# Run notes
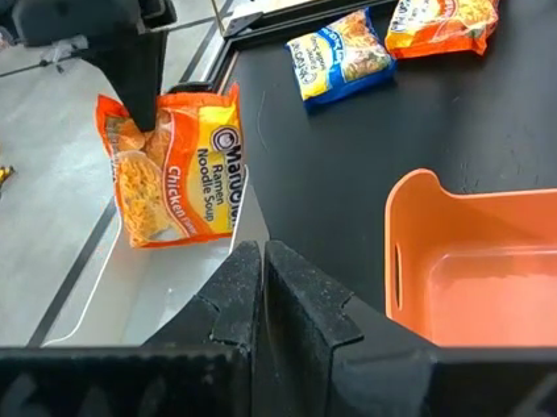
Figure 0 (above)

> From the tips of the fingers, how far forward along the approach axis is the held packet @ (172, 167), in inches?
8.4 in
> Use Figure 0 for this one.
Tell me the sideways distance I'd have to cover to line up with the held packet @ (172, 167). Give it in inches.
left: 1.9 in
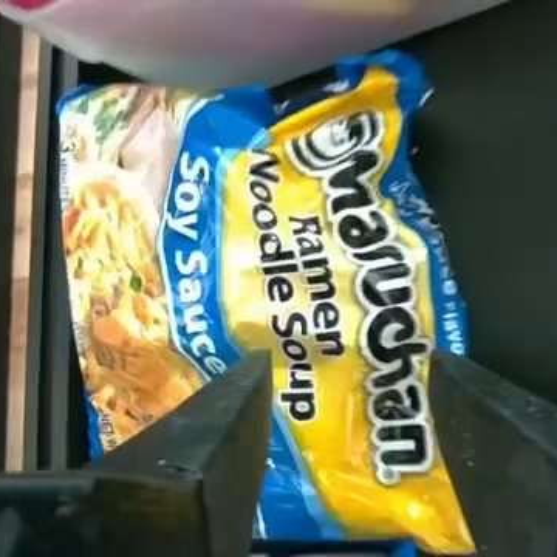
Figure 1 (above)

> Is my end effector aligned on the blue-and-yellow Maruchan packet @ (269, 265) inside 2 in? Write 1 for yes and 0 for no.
1
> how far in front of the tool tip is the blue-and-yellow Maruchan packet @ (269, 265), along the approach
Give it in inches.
0.5 in
